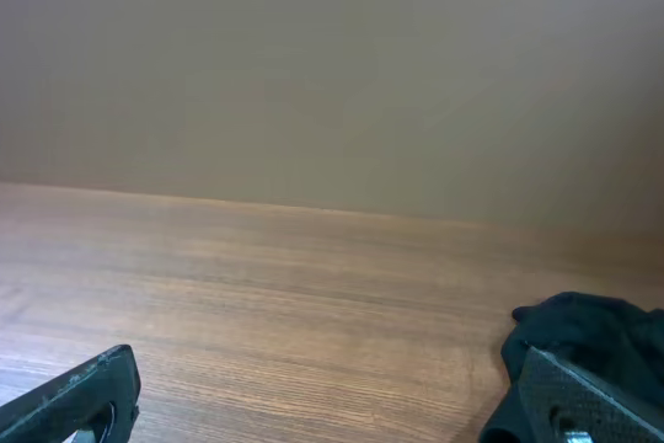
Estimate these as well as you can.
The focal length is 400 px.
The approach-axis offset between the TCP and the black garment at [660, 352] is 15 cm.
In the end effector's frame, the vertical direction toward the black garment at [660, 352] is down.
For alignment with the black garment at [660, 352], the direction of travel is right.
